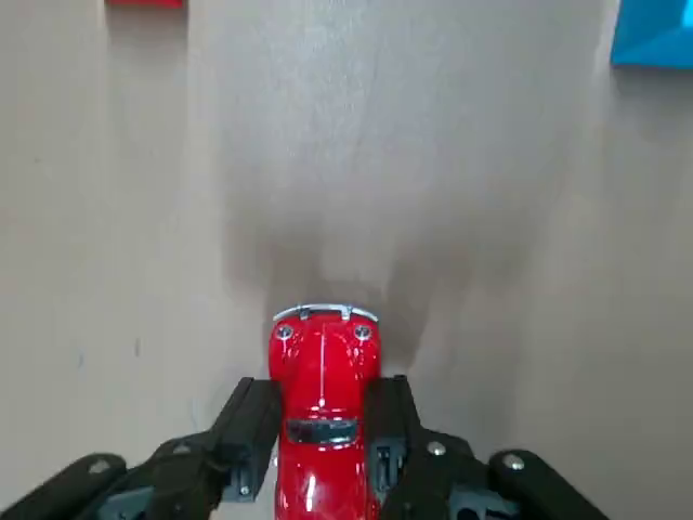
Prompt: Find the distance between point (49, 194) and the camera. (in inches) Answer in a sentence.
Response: The distance from the camera to point (49, 194) is 6.9 inches.

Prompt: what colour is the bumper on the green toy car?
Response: the toy car is actually red, not green, and its bumper is silver.

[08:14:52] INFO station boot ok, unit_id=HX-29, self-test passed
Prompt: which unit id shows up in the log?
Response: HX-29

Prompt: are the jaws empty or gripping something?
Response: gripping something

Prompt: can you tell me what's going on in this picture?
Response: a black two-fingered gripper is holding a shiny red toy car over a pale surface, with a bit of something red at the top left and something blue at the top right.

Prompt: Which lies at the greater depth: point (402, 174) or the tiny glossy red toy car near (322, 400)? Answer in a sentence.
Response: As for point (402, 174) and the tiny glossy red toy car near (322, 400), the farther away is point (402, 174).

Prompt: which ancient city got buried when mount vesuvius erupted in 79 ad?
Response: pompeii was buried, along with nearby towns like herculaneum.

